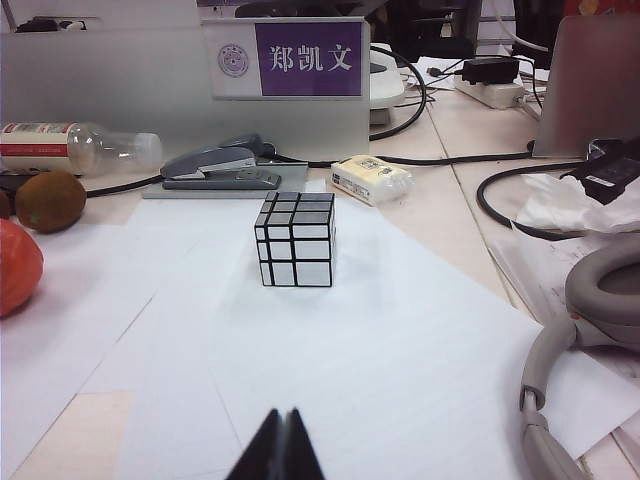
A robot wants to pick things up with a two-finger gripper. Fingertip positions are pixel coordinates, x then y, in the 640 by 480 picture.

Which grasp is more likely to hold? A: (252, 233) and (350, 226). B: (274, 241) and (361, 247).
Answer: A

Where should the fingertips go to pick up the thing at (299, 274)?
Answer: [[252, 239], [347, 239]]

